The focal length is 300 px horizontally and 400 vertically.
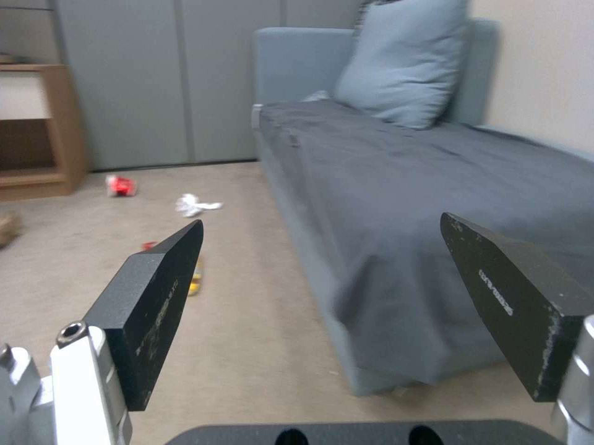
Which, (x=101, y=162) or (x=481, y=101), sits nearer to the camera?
(x=481, y=101)

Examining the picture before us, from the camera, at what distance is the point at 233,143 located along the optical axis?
5.591ft

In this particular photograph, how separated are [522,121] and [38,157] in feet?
6.53

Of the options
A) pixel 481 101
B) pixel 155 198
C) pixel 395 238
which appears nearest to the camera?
pixel 395 238

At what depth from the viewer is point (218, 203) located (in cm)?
124.3

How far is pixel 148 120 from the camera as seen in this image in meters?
1.55

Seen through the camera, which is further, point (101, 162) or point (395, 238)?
point (101, 162)

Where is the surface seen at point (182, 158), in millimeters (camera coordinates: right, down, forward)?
(-641, -267, 1666)

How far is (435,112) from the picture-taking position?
3.263 ft

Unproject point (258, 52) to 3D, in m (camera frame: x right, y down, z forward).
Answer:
(-0.191, -0.621, 1.456)

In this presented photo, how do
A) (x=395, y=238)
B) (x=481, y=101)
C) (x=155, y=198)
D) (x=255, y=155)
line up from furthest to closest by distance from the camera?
(x=255, y=155)
(x=155, y=198)
(x=481, y=101)
(x=395, y=238)

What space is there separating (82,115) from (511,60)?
70.02 inches

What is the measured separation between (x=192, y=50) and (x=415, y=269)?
1446mm

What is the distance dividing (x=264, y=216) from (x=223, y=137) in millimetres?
657

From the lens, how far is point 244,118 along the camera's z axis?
1666mm

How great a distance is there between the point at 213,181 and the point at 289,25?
72.0 cm

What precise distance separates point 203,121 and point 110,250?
82.3cm

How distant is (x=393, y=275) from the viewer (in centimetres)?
39.0

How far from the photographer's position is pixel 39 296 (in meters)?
0.77

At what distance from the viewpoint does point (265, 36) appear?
56.29 inches

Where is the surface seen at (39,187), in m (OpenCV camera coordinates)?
(-1.136, -0.116, 1.312)

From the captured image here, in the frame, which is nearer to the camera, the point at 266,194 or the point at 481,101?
the point at 481,101

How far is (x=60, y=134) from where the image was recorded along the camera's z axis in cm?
130.5
